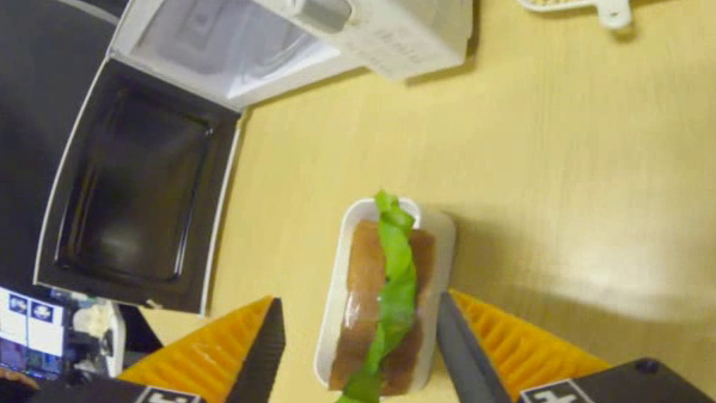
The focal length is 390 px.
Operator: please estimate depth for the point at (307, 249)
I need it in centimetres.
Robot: 36.4 centimetres
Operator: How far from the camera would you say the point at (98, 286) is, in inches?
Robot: 15.3 inches
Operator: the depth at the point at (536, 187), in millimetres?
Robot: 215 millimetres
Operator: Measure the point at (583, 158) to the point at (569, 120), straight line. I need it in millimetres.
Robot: 31 millimetres
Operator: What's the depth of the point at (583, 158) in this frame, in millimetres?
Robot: 196 millimetres
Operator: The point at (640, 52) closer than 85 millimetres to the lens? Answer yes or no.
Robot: no
